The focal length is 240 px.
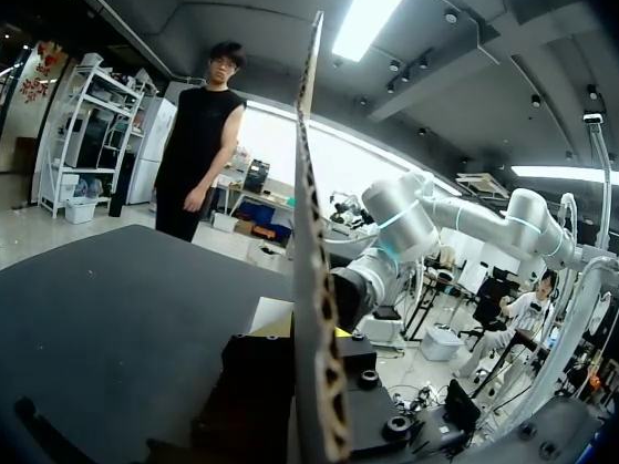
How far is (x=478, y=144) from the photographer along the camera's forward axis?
3.600 m

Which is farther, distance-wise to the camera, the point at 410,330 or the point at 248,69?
the point at 248,69

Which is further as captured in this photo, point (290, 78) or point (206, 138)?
point (290, 78)

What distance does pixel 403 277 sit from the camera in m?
1.949

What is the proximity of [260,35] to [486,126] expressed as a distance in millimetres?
4049

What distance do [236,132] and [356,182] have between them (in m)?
4.203

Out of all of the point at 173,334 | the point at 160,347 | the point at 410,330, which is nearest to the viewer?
the point at 160,347

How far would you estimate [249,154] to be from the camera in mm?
4586

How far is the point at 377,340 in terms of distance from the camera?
1774 mm

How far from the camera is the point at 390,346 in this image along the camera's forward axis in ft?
5.963

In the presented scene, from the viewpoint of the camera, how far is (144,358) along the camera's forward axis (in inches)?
8.35

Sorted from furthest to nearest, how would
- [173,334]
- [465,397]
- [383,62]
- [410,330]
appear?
[383,62], [410,330], [465,397], [173,334]

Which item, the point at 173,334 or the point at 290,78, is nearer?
the point at 173,334

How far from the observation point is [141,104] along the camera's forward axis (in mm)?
2725

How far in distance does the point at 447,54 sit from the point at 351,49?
117.8 cm

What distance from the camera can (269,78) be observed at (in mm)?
3979

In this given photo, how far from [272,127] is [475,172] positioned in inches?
185.28

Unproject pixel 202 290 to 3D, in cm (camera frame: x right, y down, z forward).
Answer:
(-22.5, 12.5, 44.5)

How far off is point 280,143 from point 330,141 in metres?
1.074

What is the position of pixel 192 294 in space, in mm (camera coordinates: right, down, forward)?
(-234, 126, 416)

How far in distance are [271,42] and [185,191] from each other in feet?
11.342

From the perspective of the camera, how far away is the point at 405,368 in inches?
63.85

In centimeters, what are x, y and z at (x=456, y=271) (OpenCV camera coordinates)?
(360.3, 98.0, 484.7)
